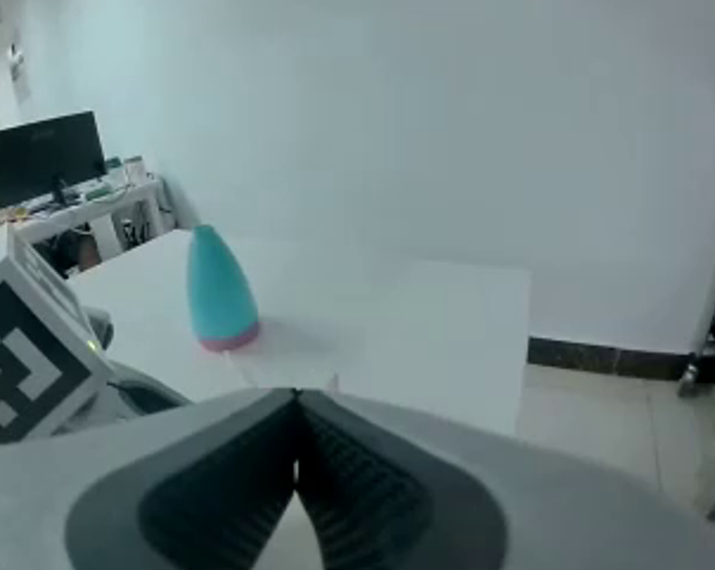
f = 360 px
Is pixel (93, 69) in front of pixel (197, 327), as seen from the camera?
no
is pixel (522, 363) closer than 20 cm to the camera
no
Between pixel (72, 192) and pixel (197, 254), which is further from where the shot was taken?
pixel (72, 192)
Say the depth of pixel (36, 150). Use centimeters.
approx. 117.8 cm
